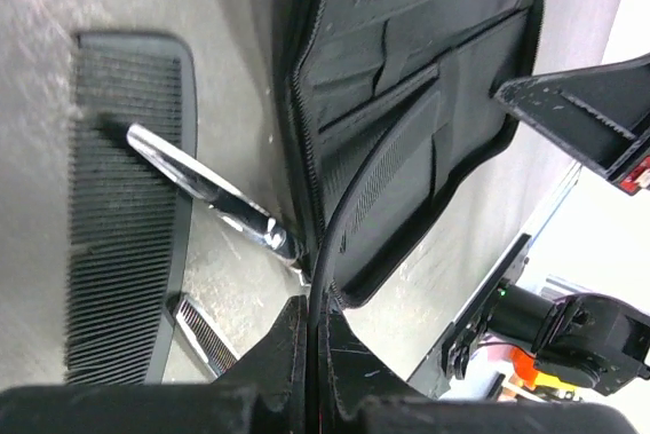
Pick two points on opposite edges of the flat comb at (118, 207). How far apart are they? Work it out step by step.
Actual size ≈ 3.6 cm
Endpoints: (69, 206), (192, 209)
Size in the image = √((192 - 69)² + (209 - 206)²) = 123 px
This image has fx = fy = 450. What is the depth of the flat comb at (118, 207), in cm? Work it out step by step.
Depth = focal length · actual size / size in the image = 450 · 3.6 / 123 = 13.2 cm
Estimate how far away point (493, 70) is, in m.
0.260
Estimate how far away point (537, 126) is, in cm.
26.6
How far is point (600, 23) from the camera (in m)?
0.432
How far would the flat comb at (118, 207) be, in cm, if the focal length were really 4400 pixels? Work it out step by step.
Depth = focal length · actual size / size in the image = 4400 · 3.6 / 123 = 128.8 cm
